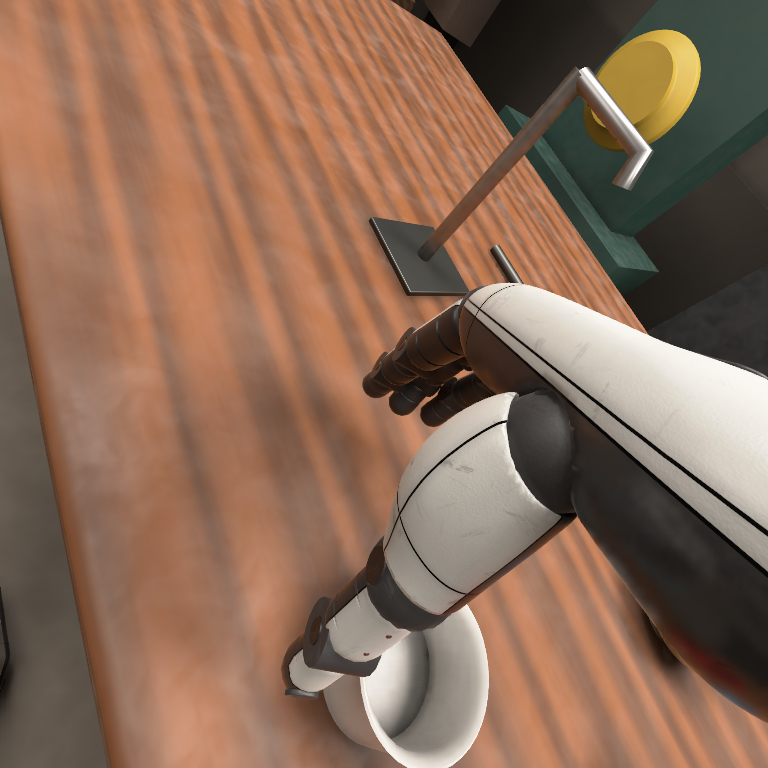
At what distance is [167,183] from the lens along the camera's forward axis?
0.346 meters

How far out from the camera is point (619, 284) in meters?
1.796

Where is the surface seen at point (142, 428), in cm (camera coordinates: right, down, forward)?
(-14.4, 2.7, 24.5)

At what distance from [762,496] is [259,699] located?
24.4cm

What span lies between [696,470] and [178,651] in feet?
0.784

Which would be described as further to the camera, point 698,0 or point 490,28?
point 490,28

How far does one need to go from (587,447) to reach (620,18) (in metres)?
3.623

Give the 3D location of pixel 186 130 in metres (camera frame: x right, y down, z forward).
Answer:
(-0.187, -0.241, 0.389)

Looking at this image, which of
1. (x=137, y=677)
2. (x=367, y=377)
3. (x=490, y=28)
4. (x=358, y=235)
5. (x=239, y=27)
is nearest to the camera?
(x=137, y=677)

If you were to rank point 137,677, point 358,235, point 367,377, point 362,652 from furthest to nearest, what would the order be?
point 358,235 → point 367,377 → point 137,677 → point 362,652

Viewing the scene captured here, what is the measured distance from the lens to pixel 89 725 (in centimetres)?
75.3

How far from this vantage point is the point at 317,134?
517mm

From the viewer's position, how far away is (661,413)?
0.078 m

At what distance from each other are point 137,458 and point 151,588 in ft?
0.232

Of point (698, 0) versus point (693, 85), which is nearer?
point (693, 85)

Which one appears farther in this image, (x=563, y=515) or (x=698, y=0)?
(x=698, y=0)

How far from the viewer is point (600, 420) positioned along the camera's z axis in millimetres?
86

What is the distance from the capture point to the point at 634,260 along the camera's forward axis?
173.7 centimetres

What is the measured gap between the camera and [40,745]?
0.711 meters

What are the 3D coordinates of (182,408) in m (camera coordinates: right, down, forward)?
(-0.129, 0.016, 0.264)

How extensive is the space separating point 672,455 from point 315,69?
2.380ft

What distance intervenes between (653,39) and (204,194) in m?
1.659

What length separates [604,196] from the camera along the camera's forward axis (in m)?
1.749
